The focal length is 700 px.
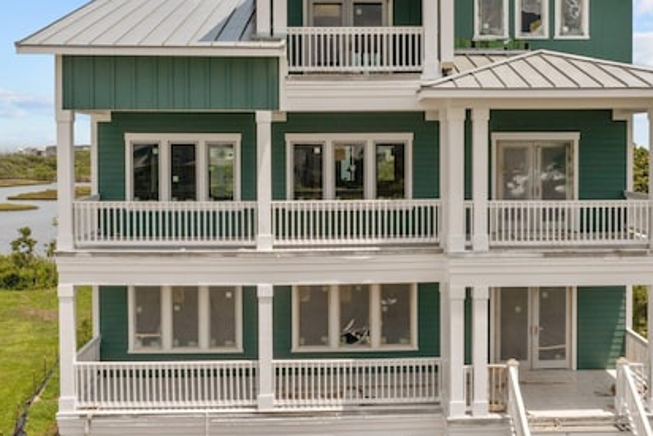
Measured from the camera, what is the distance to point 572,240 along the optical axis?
521 inches

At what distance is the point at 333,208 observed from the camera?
13739mm

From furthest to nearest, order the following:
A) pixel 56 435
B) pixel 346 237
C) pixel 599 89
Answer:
pixel 56 435
pixel 346 237
pixel 599 89

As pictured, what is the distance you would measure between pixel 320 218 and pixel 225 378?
370cm

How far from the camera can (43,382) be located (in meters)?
23.9

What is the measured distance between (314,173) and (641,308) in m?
17.8

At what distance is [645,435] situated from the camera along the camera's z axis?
12098 mm

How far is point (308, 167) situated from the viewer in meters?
15.2

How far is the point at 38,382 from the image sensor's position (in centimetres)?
2381

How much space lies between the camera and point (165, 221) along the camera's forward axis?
13961mm

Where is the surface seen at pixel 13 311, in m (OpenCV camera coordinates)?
(-14.88, 4.40, 34.32)

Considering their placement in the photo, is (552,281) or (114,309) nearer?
(552,281)

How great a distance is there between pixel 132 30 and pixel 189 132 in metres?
2.54

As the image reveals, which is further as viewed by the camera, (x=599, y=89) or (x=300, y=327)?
(x=300, y=327)

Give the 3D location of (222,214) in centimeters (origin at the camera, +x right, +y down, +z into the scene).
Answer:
(-218, -8, 1480)

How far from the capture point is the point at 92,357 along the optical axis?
49.5 ft

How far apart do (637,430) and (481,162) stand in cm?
553

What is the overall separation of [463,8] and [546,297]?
682 cm

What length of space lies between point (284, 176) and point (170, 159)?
252cm

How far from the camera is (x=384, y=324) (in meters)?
15.5

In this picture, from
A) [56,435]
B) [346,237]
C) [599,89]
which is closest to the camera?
[599,89]

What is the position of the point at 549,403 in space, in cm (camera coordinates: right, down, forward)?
(439, 364, 1374)
